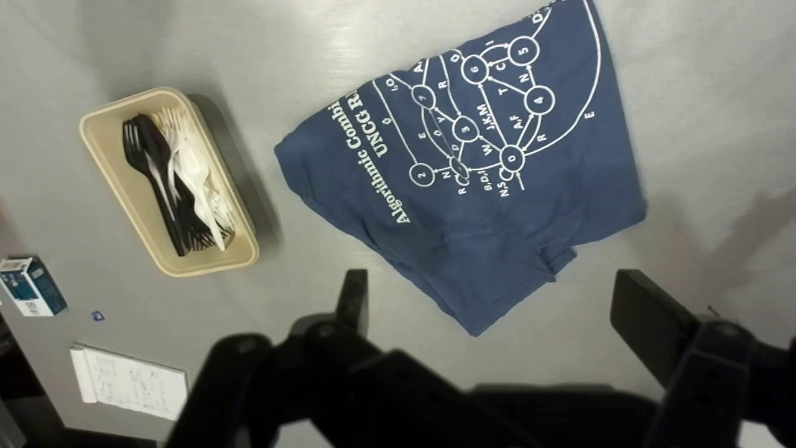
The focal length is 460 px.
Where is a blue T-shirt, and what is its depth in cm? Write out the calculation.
Position in the image: (462, 163)
Endpoints: (356, 237), (624, 122)
Span in the image = √((624 - 356)² + (237 - 122)²) = 292 px
Actual span ≈ 30.8 cm
Depth = focal length × actual span / span in the image = 460 × 30.8 / 292 = 48.5 cm
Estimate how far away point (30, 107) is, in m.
0.570
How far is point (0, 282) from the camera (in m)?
0.715
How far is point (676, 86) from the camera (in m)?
0.423
